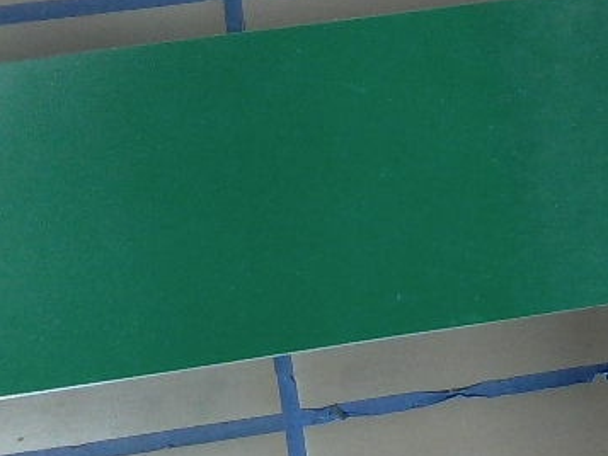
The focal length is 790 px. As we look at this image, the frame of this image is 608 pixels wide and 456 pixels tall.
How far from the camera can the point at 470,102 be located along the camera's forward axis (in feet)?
1.224

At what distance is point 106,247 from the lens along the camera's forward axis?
0.369 meters

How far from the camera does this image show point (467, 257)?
371mm

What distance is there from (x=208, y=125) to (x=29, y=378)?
14.1 centimetres

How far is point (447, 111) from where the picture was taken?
373 mm

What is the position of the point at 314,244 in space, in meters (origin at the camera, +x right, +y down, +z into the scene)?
(0.005, 0.008, 0.370)

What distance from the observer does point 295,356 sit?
43.8 centimetres

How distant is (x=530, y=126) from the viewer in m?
0.373

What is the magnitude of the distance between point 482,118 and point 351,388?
0.546 ft

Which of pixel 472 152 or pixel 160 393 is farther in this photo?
pixel 160 393

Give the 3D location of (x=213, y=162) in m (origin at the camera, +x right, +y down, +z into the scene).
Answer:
(-0.041, -0.030, 0.370)

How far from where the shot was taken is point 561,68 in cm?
37.3

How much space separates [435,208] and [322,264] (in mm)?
59

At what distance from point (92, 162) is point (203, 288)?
0.249ft

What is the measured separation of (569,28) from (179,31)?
0.203 metres

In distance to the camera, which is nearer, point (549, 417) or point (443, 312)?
point (443, 312)

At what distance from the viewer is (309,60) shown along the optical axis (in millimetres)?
371

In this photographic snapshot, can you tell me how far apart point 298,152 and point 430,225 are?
0.070 m

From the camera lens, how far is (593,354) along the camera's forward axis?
0.441 m

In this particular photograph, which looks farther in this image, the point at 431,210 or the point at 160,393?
the point at 160,393

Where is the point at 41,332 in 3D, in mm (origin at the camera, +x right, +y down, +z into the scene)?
(-119, 48, 367)
